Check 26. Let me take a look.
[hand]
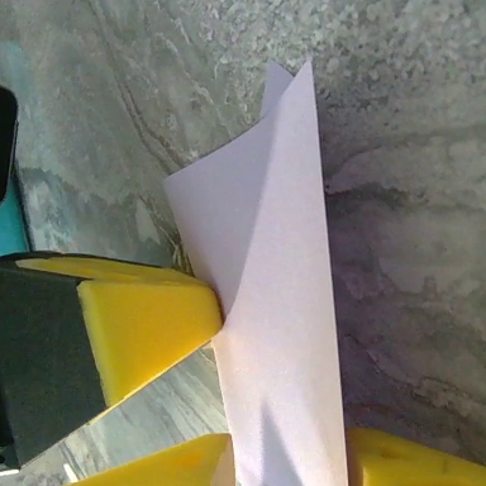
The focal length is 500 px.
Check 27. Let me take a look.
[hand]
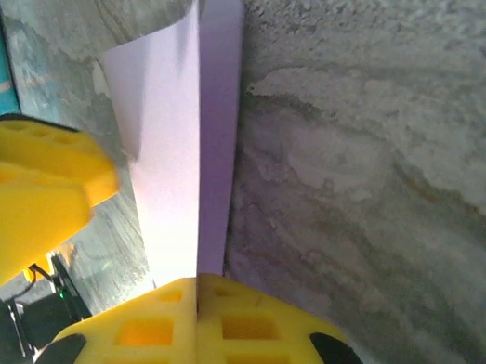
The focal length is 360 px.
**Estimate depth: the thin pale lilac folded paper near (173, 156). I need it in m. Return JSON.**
{"answer_m": 0.128}

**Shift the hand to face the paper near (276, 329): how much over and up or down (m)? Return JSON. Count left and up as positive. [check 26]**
{"left_m": 0.003, "up_m": 0.003}

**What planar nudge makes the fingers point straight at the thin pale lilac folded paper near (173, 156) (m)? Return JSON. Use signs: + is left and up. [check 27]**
{"left_m": 0.008, "up_m": 0.017}

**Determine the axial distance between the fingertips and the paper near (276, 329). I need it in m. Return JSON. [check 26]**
{"answer_m": 0.039}

